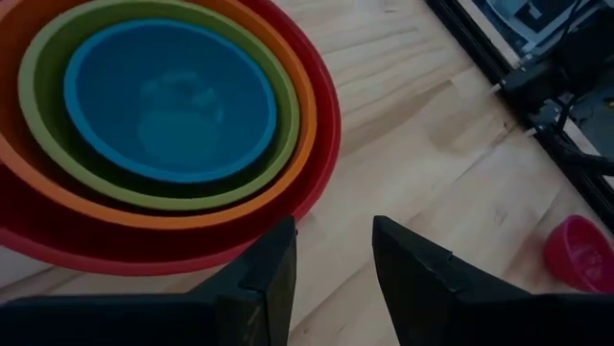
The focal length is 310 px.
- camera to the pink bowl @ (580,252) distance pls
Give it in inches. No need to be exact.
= 18
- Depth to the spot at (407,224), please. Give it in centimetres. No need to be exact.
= 38
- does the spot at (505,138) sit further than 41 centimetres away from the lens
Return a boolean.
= True
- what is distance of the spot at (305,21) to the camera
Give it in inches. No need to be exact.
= 18
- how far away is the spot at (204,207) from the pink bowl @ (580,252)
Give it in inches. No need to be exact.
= 22
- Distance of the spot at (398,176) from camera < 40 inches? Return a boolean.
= True
